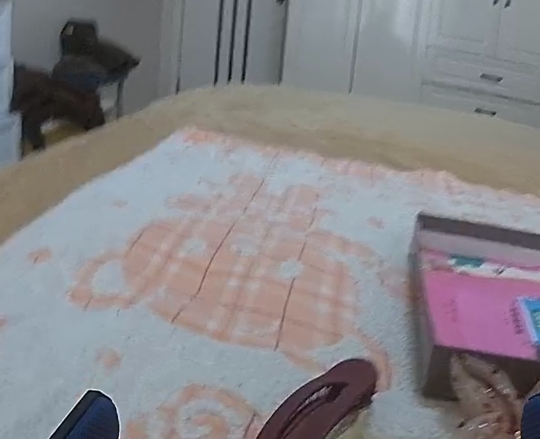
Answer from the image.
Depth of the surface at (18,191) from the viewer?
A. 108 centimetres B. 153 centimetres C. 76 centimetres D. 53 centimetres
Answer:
D
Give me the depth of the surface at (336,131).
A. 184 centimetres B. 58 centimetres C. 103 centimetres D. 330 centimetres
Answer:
C
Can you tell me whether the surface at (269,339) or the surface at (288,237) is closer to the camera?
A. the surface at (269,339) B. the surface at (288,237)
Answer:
A
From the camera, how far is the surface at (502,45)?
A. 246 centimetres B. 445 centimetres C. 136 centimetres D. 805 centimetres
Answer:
A
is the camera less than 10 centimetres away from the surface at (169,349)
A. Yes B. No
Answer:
B
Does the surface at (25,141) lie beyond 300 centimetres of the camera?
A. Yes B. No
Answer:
B
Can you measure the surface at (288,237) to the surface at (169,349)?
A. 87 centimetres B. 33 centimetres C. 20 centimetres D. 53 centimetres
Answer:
C
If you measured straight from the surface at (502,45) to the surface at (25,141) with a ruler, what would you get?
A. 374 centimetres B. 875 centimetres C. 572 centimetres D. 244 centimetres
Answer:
D
